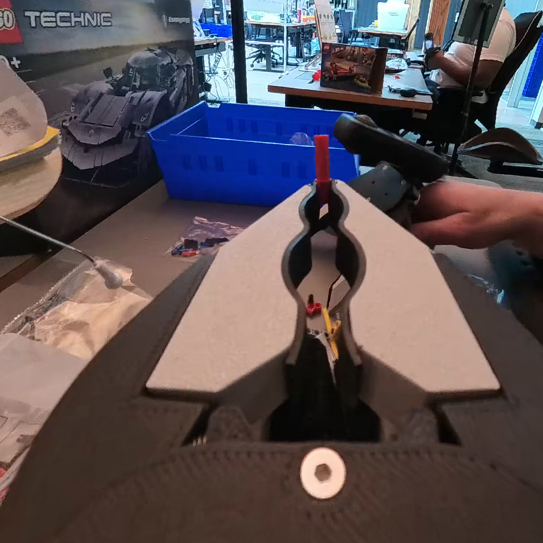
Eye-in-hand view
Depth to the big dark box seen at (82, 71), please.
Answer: Around 42.6 cm.
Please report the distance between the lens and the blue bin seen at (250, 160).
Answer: Around 48.7 cm.
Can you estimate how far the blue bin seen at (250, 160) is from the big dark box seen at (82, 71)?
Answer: Around 21.2 cm.
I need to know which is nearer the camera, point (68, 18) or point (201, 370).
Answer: Point (201, 370).
